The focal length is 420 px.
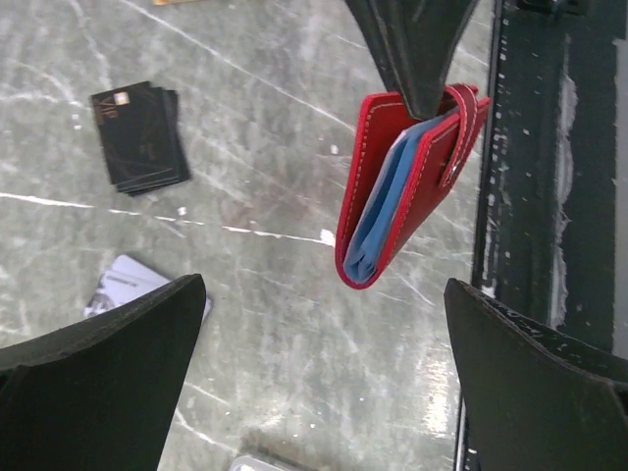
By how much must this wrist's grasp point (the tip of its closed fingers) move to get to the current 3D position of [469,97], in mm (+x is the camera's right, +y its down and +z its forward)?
(63, -77, 27)

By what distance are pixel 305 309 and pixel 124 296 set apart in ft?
0.477

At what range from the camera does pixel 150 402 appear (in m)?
0.113

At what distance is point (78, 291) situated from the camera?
1.181ft

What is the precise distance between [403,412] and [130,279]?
246 millimetres

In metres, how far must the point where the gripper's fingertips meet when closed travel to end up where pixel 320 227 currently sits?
0.221

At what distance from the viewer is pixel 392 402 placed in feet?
1.124

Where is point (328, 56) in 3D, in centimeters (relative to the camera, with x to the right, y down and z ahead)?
(1.4, -16.8, 39.8)

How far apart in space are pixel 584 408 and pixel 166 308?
101mm

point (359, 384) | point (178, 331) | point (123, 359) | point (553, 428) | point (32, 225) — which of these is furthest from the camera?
point (32, 225)

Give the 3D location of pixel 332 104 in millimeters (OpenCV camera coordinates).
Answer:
(17, -120, 389)

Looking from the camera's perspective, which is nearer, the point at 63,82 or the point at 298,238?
the point at 298,238

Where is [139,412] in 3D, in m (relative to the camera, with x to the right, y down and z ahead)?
(-0.043, 0.044, 0.106)

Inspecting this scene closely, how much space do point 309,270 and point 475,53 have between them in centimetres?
26.2

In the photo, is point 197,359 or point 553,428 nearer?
point 553,428

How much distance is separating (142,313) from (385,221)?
90 millimetres

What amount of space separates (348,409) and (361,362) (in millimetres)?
39

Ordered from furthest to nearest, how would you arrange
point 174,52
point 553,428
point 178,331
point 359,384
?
point 174,52, point 359,384, point 178,331, point 553,428

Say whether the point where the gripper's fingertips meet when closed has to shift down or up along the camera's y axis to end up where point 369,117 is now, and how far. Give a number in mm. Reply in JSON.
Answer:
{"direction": "up", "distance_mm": 61}

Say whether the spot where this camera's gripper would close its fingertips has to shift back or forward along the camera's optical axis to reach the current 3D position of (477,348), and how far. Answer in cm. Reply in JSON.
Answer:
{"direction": "back", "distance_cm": 3.7}

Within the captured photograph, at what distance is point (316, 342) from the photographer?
351 millimetres

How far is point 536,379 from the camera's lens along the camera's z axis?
3.11 inches

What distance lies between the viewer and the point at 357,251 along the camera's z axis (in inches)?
6.80

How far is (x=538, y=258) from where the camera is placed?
36.0cm

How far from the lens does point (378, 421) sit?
13.38 inches

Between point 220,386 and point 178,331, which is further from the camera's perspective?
point 220,386

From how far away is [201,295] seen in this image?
15.1cm
